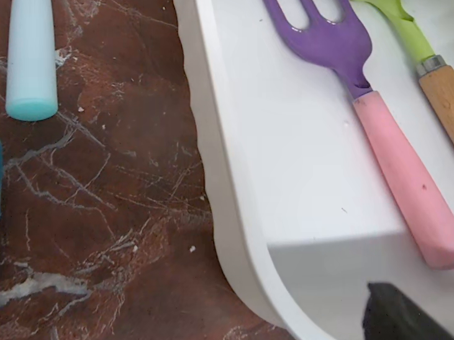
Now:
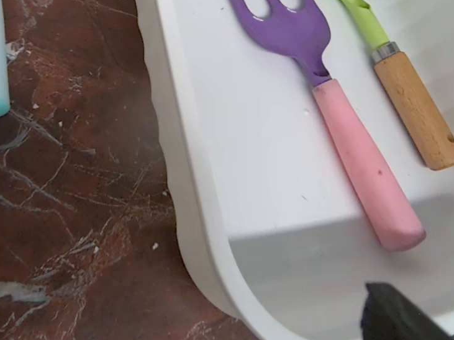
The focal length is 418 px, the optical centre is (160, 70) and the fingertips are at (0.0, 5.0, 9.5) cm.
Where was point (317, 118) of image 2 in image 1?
[358, 130]
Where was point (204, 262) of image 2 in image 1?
[241, 262]
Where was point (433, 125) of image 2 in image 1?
out of view
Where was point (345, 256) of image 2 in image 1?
[386, 271]
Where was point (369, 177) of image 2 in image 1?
[413, 191]
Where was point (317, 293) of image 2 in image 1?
[355, 305]
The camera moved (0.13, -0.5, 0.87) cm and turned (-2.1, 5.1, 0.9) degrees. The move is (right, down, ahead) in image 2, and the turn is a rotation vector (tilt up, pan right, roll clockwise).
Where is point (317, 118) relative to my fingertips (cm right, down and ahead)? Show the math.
Match in image 1: (358, 130)
Lens distortion: small
Without the rotation = (358, 130) rotated by (2.1, -5.1, -0.9) degrees = (314, 110)
Parallax in y = 110 - 118 = -8 px, too small to triangulate
Depth ≈ 27.9 cm
Right of the camera ≈ 10.5 cm
Down from the camera ≈ 3.0 cm
Offset = (right, down, depth) - fingertips = (10.5, 3.0, 27.9) - (0.0, 5.0, 9.5) = (10.5, -2.0, 18.4) cm
Is that point where the fingertips would close? no
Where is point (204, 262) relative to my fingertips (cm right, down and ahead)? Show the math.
Match in image 1: (241, 262)
Lens distortion: small
Without the rotation = (241, 262) rotated by (2.1, -5.1, -0.9) degrees = (205, 240)
Parallax in y = 240 - 262 = -22 px
Pixels from centre = 240 - 70 = 170 px
Depth = (focal length × move down - pixels from centre × move ahead) / parallax = (418 × (-0.5) - 170 × 0.87) / (-22) = (-209 - 147.9) / (-22) = -356.9 / (-22) = 16.2 cm
Right of the camera ≈ 1.7 cm
Down from the camera ≈ 7.0 cm
Offset = (right, down, depth) - fingertips = (1.7, 7.0, 16.2) - (0.0, 5.0, 9.5) = (1.7, 2.0, 6.7) cm
Is that point where the fingertips would close? no
